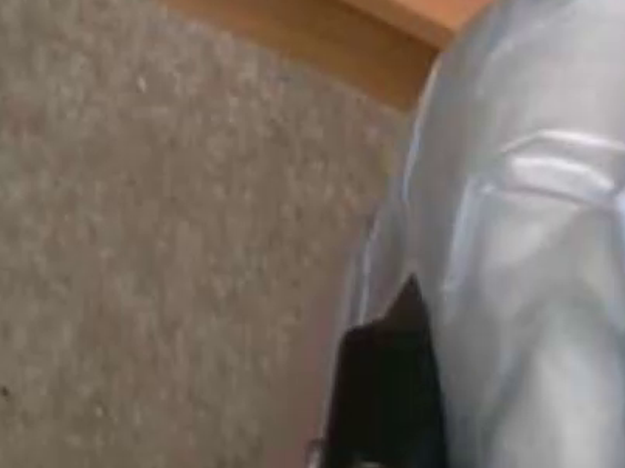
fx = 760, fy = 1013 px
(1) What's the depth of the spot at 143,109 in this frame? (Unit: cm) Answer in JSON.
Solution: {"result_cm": 40.3}
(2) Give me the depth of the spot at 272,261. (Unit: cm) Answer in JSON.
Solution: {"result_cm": 39.1}
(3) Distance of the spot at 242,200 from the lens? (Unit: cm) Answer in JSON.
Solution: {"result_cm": 40.0}
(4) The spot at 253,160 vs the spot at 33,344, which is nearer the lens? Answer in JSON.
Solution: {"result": "spot at 33,344"}
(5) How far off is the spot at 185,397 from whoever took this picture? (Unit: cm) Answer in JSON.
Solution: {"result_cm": 35.3}
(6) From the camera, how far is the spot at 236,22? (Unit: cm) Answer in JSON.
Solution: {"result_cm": 43.0}
